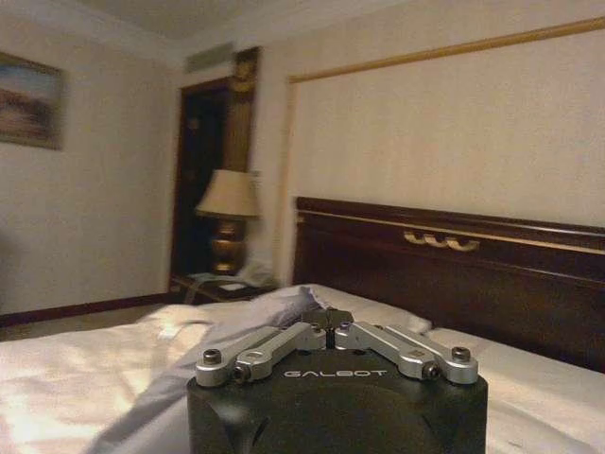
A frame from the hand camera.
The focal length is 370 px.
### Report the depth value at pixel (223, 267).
Approx. 2.69 m.

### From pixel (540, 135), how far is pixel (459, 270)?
Approx. 0.67 m.

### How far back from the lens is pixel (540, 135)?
Approx. 1.58 m.

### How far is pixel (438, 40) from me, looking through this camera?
Approx. 1.89 m.

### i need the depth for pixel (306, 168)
Approx. 2.48 m.

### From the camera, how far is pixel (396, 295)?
Approx. 1.98 m.

